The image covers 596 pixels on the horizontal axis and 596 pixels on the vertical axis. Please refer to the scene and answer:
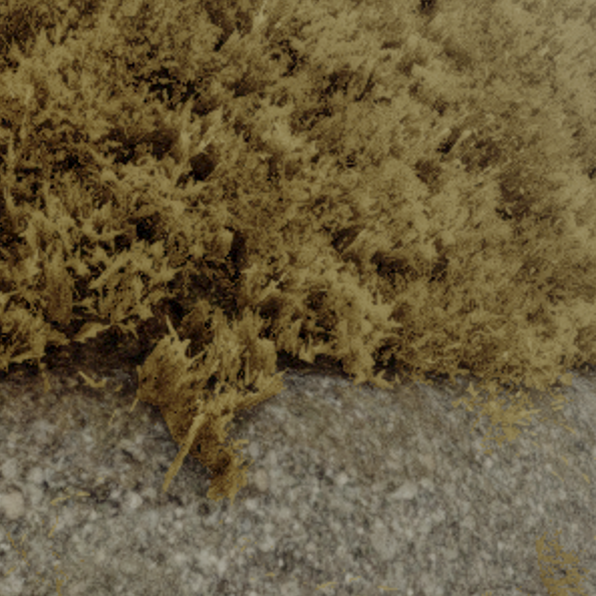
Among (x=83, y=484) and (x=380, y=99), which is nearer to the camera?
(x=83, y=484)

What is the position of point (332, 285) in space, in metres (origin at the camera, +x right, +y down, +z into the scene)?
(0.19, -0.06, 3.50)

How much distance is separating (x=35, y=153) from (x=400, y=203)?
7.03 ft

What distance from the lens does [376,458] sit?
3178 millimetres

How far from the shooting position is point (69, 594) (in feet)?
7.43

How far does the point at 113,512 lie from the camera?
2.45m

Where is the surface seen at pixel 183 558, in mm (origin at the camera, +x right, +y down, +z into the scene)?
(-447, 1027, 2511)

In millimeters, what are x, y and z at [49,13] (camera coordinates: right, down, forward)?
(-1157, -1327, 3046)

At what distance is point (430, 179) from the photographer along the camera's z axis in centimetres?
458

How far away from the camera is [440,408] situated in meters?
3.59

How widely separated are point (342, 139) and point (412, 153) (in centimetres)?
68

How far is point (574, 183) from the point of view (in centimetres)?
501

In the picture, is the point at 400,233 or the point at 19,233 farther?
the point at 400,233

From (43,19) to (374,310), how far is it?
7.30ft

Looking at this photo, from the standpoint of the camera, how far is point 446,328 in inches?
141

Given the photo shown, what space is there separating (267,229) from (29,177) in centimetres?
121

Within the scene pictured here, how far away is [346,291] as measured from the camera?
3470 millimetres

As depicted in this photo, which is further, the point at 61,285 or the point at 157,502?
the point at 61,285

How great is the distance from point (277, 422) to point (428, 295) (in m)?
1.44

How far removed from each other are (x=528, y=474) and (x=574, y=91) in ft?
12.3

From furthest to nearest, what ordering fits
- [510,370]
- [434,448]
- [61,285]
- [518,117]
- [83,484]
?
[518,117] > [510,370] > [434,448] > [61,285] > [83,484]

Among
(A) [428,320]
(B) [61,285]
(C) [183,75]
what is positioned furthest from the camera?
(C) [183,75]

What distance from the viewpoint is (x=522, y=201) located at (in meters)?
5.20
